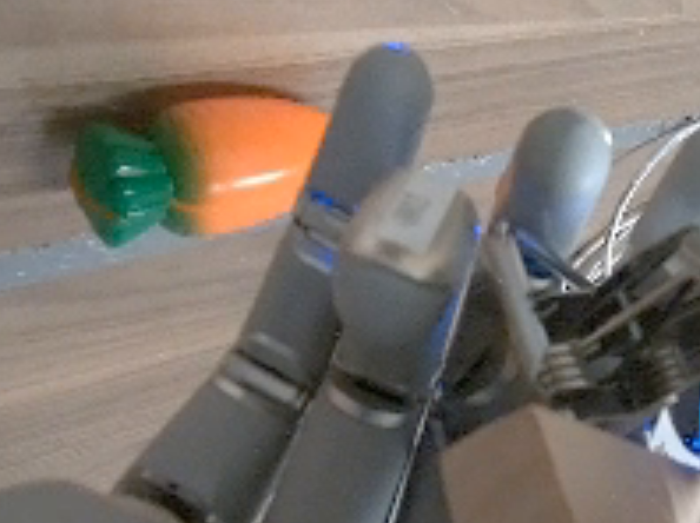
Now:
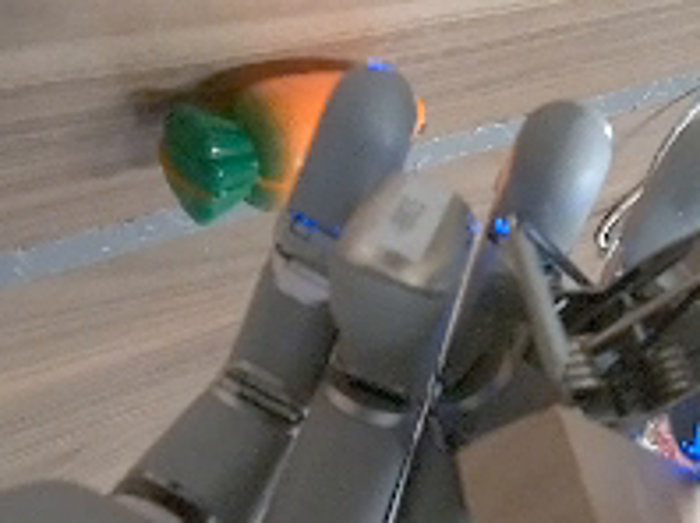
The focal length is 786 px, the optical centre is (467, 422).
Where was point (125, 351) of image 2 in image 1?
[51, 385]
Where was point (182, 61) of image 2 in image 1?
[91, 78]
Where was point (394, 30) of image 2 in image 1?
[324, 58]
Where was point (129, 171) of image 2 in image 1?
[38, 192]
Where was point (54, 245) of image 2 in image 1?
out of view
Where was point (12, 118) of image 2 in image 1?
out of view
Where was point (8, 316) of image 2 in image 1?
out of view
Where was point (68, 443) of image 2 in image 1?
out of view
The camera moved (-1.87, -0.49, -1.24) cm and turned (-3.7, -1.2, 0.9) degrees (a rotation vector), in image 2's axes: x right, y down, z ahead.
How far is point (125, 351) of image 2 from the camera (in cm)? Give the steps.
Match in image 1: (51, 385)
Lens distortion: small
Corrected for the turn = (51, 385) rotated by (3.7, 1.2, -0.9) degrees = (69, 341)
Parallax in x = 69 - 125 = -56 px
Pixels from centre = 69 - 467 = -398 px
Depth = (focal length · move right - pixels from centre · move ahead) / parallax = (786 · (-1.87) - (-398) · (-1.24)) / (-56) = (-1469.82 - 493.52) / (-56) = -1963.34 / (-56) = 35.1 cm
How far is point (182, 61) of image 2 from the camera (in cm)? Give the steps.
Match in image 1: (91, 78)
Lens distortion: small, but non-square pixels can throw off triangulation
Depth by eye ≈ 23.0 cm
